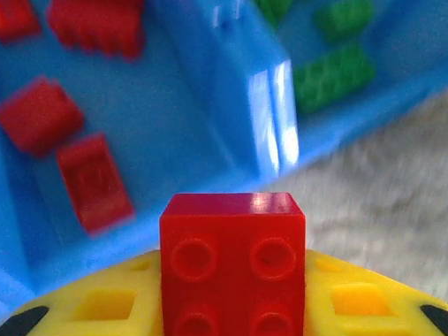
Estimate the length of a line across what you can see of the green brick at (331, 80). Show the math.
Actual span ≈ 3.2 cm
Edges: (321, 58), (340, 97)
Span in pixels = sqrt((340 - 321)^2 + (97 - 58)^2) = 43 px
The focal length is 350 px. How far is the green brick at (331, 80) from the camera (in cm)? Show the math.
Depth = focal length * actual span / span in pixels = 350 * 3.2 / 43 = 26.0 cm
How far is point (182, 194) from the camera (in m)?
0.08
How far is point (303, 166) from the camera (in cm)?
25.7
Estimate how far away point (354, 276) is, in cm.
7.3
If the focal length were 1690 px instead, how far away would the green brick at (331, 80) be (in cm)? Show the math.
Depth = focal length * actual span / span in pixels = 1690 * 3.2 / 43 = 125.8 cm
